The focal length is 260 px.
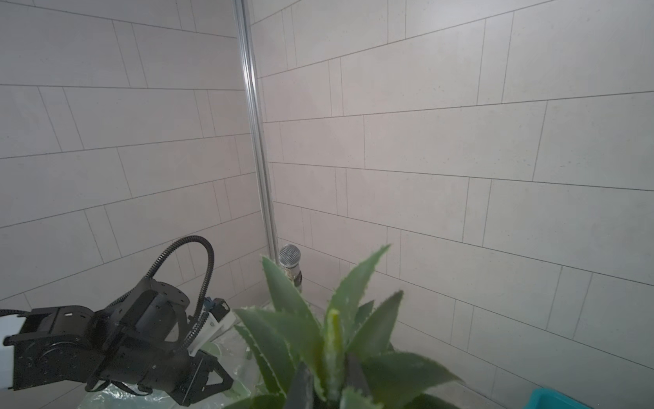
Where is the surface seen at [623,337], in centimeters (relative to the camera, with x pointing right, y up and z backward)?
(47.8, -20.0, -41.8)

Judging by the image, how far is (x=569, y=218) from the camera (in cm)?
42.7

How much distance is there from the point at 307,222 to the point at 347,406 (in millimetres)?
792

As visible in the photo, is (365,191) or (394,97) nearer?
(394,97)

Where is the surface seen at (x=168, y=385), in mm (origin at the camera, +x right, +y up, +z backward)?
(-230, -245, -371)

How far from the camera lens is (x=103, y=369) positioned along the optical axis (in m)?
0.322

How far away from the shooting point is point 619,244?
39.7cm

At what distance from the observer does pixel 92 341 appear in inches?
12.57

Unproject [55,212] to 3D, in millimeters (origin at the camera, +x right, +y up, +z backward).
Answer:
(-585, -16, -562)

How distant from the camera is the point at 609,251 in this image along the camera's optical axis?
1.330 ft

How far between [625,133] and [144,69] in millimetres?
922

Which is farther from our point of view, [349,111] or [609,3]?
[349,111]

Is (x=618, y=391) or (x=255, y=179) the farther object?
(x=255, y=179)

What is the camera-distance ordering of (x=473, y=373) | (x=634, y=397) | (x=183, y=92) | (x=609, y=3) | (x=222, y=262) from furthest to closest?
(x=222, y=262), (x=183, y=92), (x=473, y=373), (x=634, y=397), (x=609, y=3)

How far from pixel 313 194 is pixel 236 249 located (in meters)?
0.333

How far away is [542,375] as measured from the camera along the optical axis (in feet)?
1.651

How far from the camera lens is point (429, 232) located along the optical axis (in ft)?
1.932

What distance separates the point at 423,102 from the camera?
0.526 m

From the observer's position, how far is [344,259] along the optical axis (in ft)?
2.588

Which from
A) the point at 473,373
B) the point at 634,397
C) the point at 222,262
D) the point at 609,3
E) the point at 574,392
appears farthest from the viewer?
the point at 222,262

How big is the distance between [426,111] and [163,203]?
0.690 meters

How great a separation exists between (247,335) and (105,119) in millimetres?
735

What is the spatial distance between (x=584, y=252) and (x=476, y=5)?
16.13 inches
